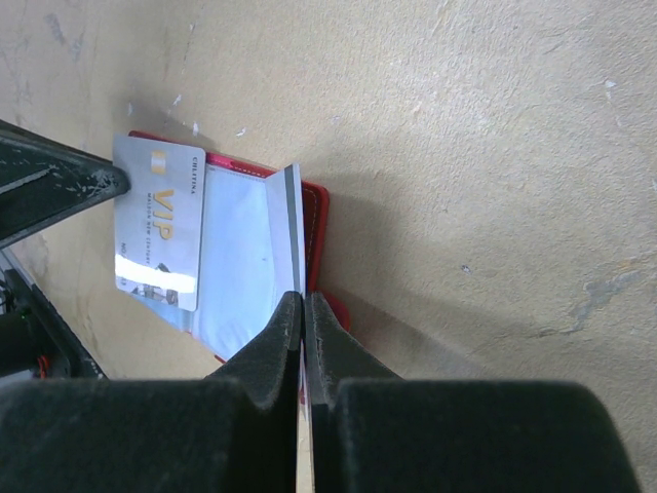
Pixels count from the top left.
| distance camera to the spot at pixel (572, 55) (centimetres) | 11 |
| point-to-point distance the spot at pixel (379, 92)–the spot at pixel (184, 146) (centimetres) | 11 |
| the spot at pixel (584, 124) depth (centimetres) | 11 |
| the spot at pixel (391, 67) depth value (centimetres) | 15 |
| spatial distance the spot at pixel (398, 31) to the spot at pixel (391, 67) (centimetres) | 1 |
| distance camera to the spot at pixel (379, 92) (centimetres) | 15 |
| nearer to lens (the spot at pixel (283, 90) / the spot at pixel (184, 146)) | spot at pixel (283, 90) |
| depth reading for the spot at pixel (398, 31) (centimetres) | 14 |
